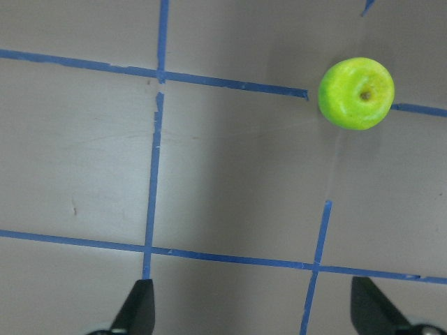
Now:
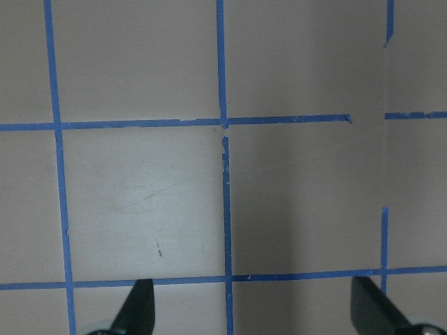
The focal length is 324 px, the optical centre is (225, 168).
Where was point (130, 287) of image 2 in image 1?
[39, 242]
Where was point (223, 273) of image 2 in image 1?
[142, 243]
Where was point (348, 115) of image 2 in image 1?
[305, 91]
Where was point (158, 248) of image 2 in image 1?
[74, 206]
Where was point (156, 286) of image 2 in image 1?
[67, 246]
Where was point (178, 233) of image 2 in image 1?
[96, 193]
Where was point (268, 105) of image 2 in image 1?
[215, 63]
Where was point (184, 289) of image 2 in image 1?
[97, 253]
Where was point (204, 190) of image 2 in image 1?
[131, 150]
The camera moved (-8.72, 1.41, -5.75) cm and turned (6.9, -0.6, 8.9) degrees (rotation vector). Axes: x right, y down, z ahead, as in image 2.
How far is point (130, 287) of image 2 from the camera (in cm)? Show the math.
Same point in image 1: (39, 242)
Lens distortion: small
Corrected for the turn = (39, 242) rotated by (-6.9, 0.6, -8.9) degrees = (53, 313)
Disparity in x = 53 - 130 = -77 px
Pixels from centre = 53 - 225 = -172 px
Depth = (focal length × move right - pixels from centre × move ahead) / disparity = (324 × (-8.72) - (-172) × (-5.75)) / (-77) = (-2825.28 - 989) / (-77) = -3814.28 / (-77) = 49.5 cm
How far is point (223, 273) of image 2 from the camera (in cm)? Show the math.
Same point in image 1: (142, 243)
Lens distortion: small
Corrected for the turn = (142, 243) rotated by (-6.9, 0.6, -8.9) degrees = (159, 297)
Disparity in x = 159 - 223 = -64 px
Pixels from centre = 159 - 225 = -66 px
Depth = (focal length × move right - pixels from centre × move ahead) / disparity = (324 × (-8.72) - (-66) × (-5.75)) / (-64) = (-2825.28 - 379.5) / (-64) = -3204.78 / (-64) = 50.1 cm
